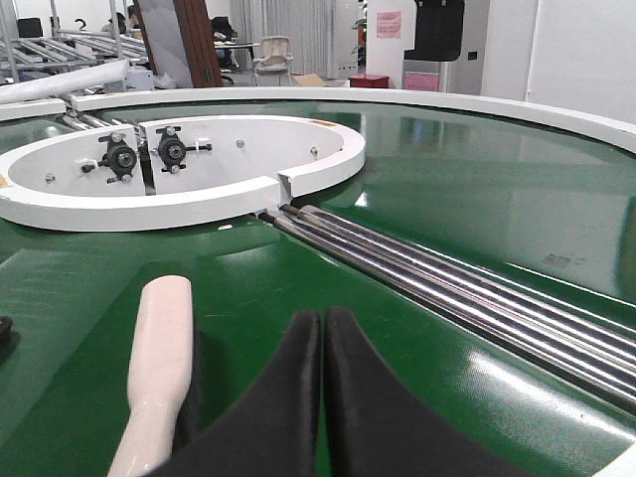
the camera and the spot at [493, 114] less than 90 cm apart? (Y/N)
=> N.
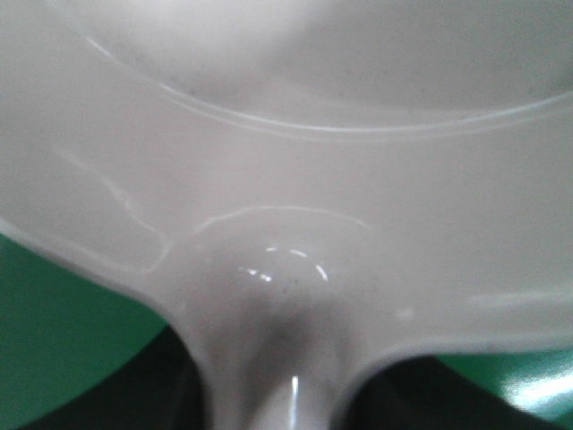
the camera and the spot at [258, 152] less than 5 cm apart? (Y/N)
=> N.
